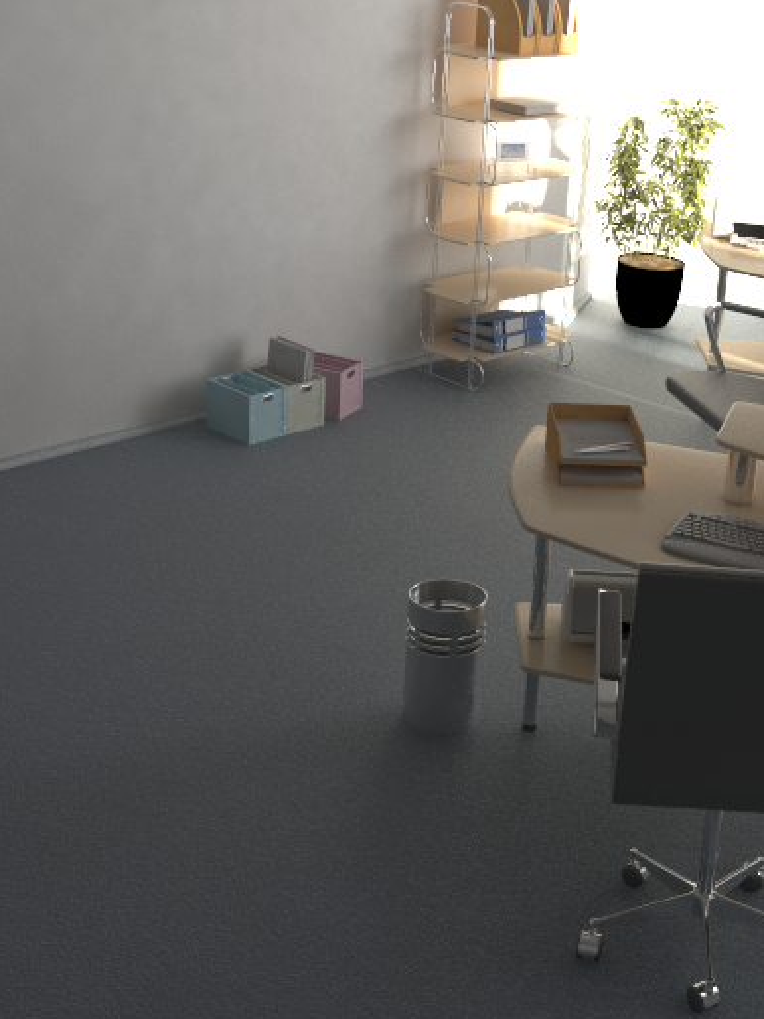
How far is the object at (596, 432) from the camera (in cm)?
459.5
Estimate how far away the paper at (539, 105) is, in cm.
732.7
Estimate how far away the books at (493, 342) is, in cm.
759.2
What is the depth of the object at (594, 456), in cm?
461.5
